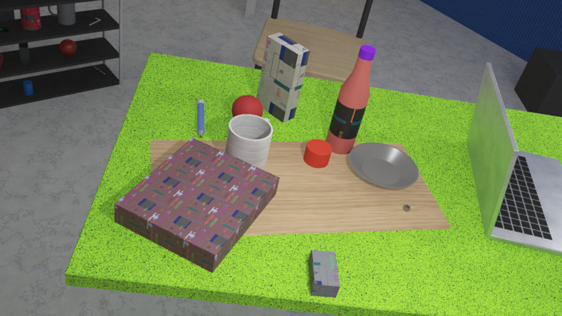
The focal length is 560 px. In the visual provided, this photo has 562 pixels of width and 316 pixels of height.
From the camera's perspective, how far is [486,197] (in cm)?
106.6

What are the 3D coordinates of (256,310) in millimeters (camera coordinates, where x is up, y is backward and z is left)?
(-488, -1794, 79)

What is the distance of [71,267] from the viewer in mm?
830

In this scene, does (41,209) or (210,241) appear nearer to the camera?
(210,241)

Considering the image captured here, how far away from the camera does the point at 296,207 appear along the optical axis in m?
1.018

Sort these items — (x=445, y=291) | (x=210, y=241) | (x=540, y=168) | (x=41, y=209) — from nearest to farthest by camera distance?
1. (x=210, y=241)
2. (x=445, y=291)
3. (x=540, y=168)
4. (x=41, y=209)

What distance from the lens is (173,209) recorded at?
0.899m

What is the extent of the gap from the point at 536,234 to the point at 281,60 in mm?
598

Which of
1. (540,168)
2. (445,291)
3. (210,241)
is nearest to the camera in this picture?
(210,241)

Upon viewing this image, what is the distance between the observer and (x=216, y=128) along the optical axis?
3.815ft

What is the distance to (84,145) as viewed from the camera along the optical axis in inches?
89.21

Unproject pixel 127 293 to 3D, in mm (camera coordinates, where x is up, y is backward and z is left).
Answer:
(-425, -1758, 480)

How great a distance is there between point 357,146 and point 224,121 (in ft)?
0.927

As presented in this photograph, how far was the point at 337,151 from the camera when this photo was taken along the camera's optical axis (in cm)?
116.4

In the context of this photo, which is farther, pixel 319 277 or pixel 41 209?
pixel 41 209

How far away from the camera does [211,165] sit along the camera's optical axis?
1.001m

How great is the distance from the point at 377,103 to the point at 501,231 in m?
0.444

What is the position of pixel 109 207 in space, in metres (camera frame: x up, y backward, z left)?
(-0.082, -0.937, 0.286)

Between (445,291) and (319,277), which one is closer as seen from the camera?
(319,277)

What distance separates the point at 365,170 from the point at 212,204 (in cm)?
35.6

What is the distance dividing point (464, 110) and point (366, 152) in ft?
1.262

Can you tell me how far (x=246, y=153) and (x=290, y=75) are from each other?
22.1 centimetres

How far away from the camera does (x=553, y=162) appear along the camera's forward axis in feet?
4.168
